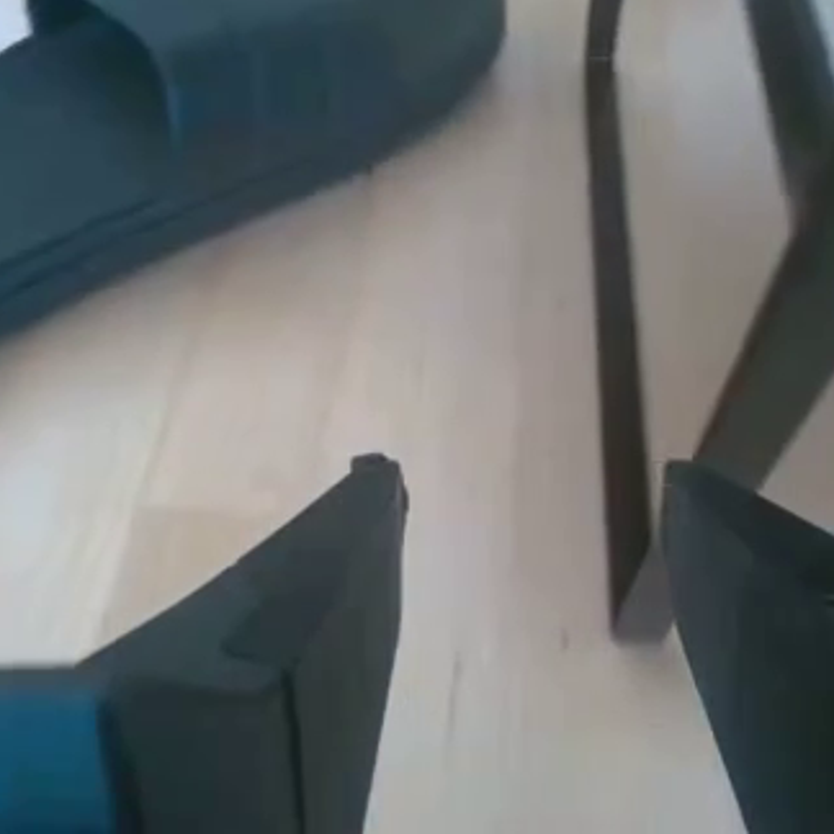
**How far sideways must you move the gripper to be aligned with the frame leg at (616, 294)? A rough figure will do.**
33mm to the right

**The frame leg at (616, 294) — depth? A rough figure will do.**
241mm

